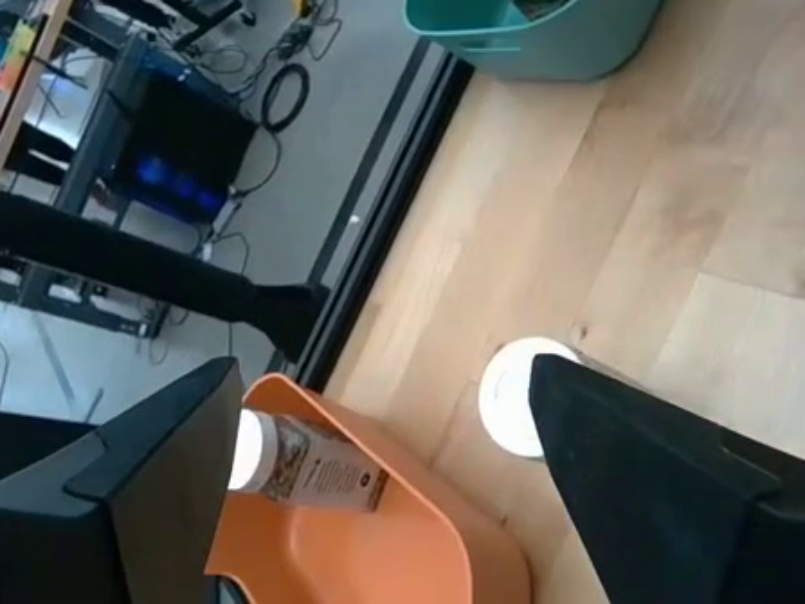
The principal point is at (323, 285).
[request] Give me the position of the white-lidded jar, taking the gripper's closed fingertip point as the reference, in centimetres along the camera axes (x right, y down, z forward).
[reply] [-3.3, 8.1, 21.6]
